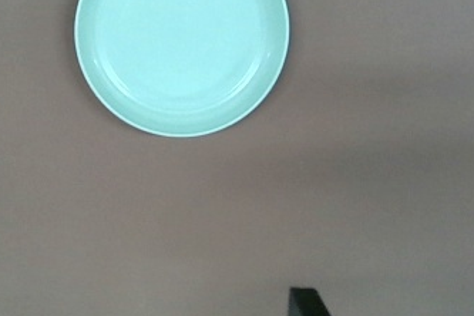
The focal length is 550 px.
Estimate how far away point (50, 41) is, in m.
0.535
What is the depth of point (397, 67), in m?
0.545
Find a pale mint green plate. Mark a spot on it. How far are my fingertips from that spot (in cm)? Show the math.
Where the fingertips would meet: at (130, 299), depth ≈ 16.4 cm
Pale mint green plate: at (181, 17), depth ≈ 52.6 cm
Ahead = object depth - fingertip depth = 52.6 - 16.4 = 36.2 cm
Right of the fingertips ≈ 2.4 cm
Down from the fingertips ≈ -13.7 cm
Distance = sqrt(ahead^2 + right^2 + down^2) = sqrt(36.2^2 + 2.4^2 + (-13.7)^2) = 38.8 cm
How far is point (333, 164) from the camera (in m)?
0.570
